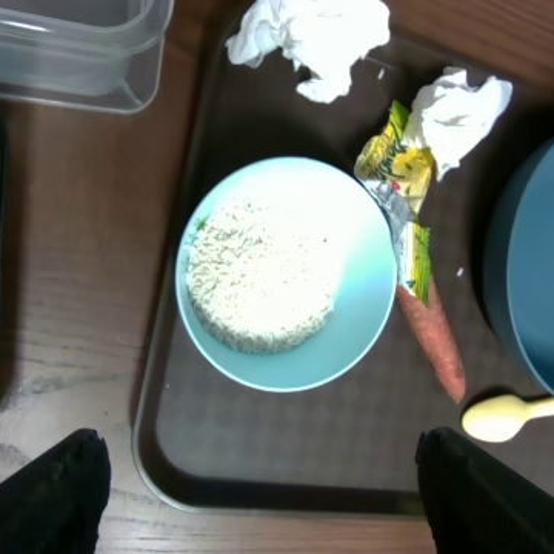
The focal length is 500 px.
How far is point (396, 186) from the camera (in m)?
0.295
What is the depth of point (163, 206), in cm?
28.0
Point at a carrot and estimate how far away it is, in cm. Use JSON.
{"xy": [425, 316], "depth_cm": 30.9}
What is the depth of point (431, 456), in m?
0.085
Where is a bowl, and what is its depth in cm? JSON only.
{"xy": [294, 370], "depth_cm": 27.4}
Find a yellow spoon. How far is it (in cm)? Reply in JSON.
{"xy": [493, 420], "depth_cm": 34.9}
